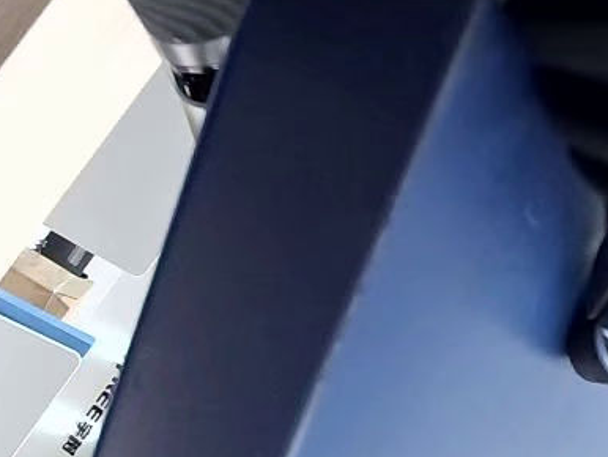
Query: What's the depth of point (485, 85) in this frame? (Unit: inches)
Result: 2.4 inches
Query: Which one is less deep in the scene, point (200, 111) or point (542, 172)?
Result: point (542, 172)
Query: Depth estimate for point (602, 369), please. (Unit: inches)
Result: 3.3 inches
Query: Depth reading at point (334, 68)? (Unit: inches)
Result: 2.6 inches
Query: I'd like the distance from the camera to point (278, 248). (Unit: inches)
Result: 2.8 inches
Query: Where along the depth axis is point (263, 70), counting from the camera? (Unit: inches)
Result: 2.9 inches
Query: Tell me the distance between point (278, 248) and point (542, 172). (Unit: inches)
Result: 1.6 inches
